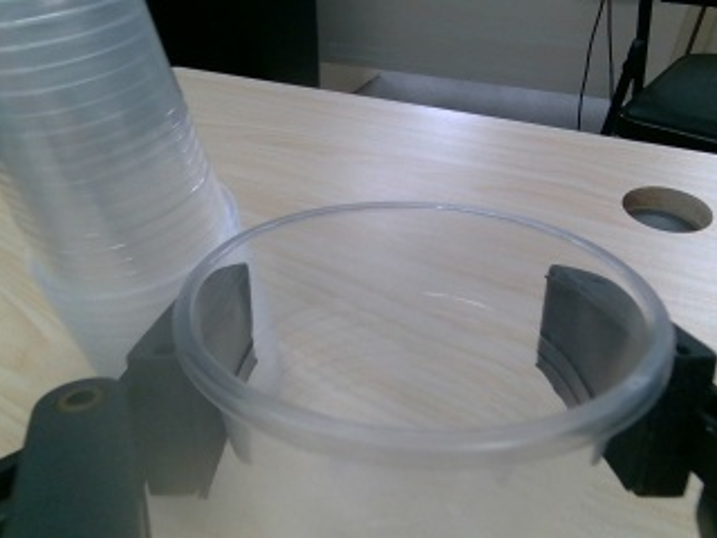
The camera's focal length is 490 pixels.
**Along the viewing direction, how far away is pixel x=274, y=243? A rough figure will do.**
12 cm

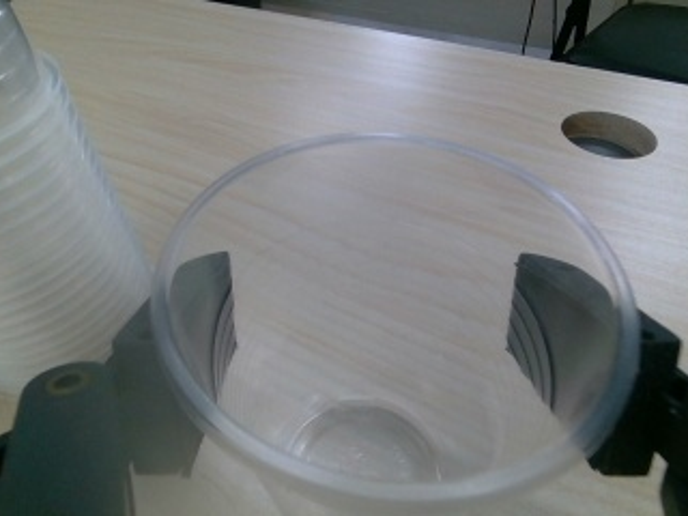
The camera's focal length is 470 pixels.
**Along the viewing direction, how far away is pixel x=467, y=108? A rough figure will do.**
29 cm

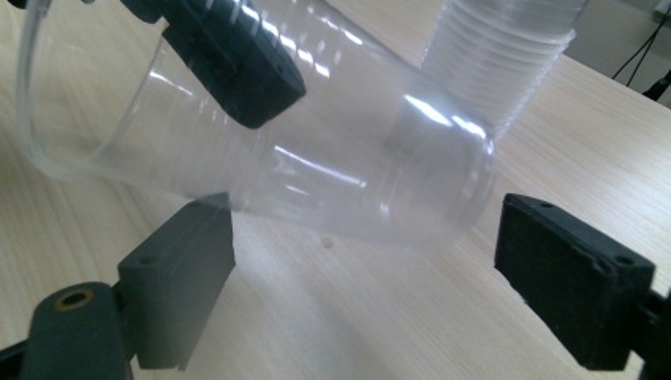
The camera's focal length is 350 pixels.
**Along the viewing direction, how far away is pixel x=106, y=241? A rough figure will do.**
15 cm

